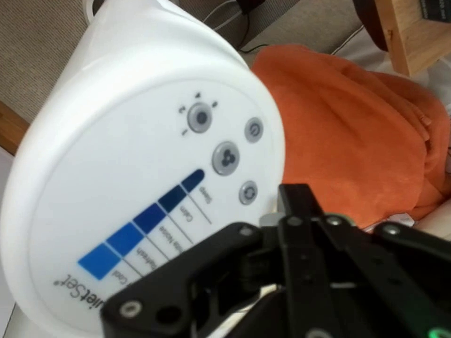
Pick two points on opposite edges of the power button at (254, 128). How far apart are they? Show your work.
True size ≈ 1.2 cm
Edge pixels: (254, 117), (254, 142)
Size in the image = 142 − 117 = 25 px
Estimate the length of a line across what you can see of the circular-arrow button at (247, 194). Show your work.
True size ≈ 1.2 cm
Edge pixels: (245, 204), (251, 181)
Size in the image = √((251 − 245)² + (204 − 181)²) = 24 px
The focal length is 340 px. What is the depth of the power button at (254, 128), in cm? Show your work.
Distance from the camera = focal length × true size ÷ size in the image = 340 × 1.2 ÷ 25 = 16.3 cm
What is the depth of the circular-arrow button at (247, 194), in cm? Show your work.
Distance from the camera = focal length × true size ÷ size in the image = 340 × 1.2 ÷ 24 = 17.0 cm
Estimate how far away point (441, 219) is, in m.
0.591
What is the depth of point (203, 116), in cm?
14.7
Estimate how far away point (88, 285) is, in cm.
13.3
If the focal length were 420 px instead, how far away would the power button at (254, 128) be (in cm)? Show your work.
Distance from the camera = focal length × true size ÷ size in the image = 420 × 1.2 ÷ 25 = 20.2 cm
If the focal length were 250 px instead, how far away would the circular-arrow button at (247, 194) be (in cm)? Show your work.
Distance from the camera = focal length × true size ÷ size in the image = 250 × 1.2 ÷ 24 = 12.5 cm
